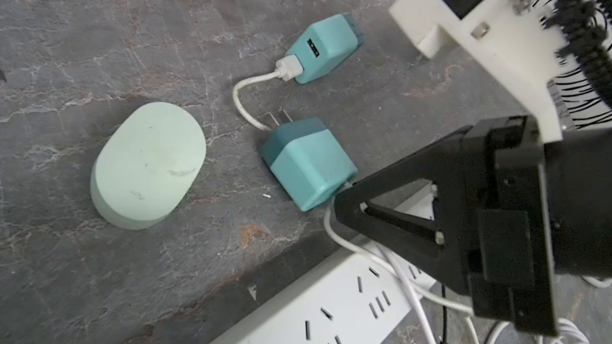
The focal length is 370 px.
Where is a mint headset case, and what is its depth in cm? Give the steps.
Pixel: (147, 173)
Edges: (109, 138), (185, 194)
Size in pixels = √((185 − 109)² + (194 − 138)²) = 94 px
Physical size ≈ 4.0 cm
Depth = focal length × physical size ÷ size in pixels = 370 × 4.0 ÷ 94 = 15.7 cm
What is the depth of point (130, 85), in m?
0.200
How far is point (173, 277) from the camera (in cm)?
17.6
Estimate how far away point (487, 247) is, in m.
0.156
